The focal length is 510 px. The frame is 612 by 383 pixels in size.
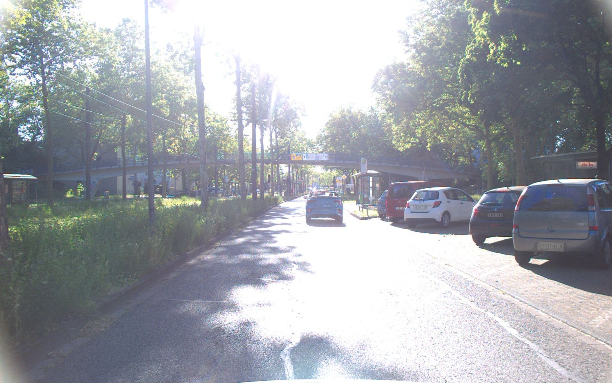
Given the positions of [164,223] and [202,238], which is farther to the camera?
[202,238]

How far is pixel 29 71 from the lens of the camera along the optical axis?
30.4 meters

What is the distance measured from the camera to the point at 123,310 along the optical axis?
6499mm

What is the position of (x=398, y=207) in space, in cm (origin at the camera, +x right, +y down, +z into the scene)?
(395, 84, 2326)

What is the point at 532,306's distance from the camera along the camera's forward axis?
701 centimetres

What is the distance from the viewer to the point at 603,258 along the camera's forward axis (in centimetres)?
935

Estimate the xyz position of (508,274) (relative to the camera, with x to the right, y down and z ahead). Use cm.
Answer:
(359, 149, 937)

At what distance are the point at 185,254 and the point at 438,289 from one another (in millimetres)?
5461

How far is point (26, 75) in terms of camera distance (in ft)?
104

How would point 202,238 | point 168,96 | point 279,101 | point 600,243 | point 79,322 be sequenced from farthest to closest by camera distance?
point 279,101 > point 168,96 > point 202,238 > point 600,243 > point 79,322

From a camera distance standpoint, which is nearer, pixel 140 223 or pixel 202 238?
pixel 140 223

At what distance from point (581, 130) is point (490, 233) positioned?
1938 centimetres

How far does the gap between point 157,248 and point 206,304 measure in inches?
102

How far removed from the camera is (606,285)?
8036 mm

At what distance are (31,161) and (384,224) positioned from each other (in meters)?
72.8

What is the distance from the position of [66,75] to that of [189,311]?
28.7m

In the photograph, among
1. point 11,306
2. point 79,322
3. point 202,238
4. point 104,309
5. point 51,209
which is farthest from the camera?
point 51,209

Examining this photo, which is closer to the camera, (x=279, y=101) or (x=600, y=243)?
(x=600, y=243)

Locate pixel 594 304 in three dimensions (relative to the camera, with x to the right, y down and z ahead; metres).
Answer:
(3.78, 1.47, 6.87)

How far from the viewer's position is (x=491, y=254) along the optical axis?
12022 millimetres

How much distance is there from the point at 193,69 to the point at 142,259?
1123 cm

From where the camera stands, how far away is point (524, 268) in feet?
32.2

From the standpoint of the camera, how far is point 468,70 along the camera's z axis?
929 inches
